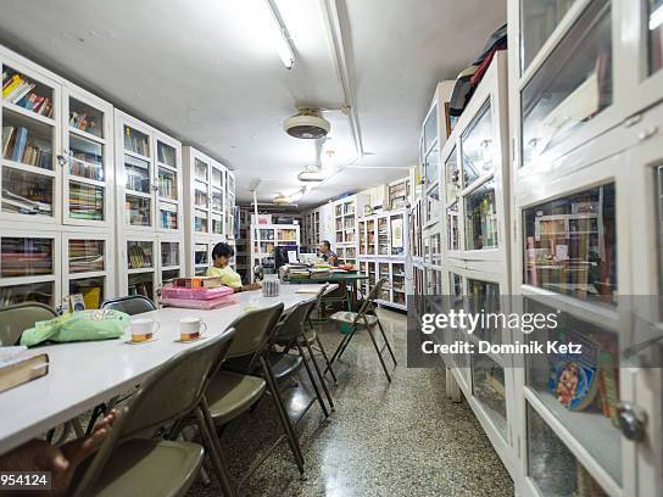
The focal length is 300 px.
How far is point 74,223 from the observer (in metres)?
2.33

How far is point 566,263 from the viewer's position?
0.93 meters

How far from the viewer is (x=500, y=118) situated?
1.14m

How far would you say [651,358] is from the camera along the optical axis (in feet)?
1.80

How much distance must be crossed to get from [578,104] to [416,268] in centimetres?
373

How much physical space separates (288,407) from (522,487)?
4.67ft

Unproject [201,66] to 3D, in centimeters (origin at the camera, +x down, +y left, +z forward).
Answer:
(-132, 93, 220)

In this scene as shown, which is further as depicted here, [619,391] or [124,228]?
[124,228]

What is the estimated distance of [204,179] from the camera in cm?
409

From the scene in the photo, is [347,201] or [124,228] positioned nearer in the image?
[124,228]

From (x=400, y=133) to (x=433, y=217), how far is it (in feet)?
4.40

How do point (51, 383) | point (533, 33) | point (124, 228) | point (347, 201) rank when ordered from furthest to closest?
point (347, 201) > point (124, 228) > point (533, 33) > point (51, 383)

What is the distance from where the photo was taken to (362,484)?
135 cm

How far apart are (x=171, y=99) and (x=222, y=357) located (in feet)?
8.36

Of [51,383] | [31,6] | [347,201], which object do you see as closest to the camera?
[51,383]

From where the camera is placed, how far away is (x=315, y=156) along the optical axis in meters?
4.31

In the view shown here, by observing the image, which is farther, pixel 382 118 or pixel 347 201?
pixel 347 201

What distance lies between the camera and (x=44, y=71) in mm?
2083

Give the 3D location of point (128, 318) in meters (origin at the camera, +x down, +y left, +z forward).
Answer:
(0.31, 0.90, 1.37)

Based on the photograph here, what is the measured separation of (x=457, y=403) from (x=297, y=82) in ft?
8.76

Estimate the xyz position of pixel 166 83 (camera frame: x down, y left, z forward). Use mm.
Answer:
(-1316, 1311, 2432)

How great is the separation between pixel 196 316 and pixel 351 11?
189 cm

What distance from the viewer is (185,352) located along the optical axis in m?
0.75
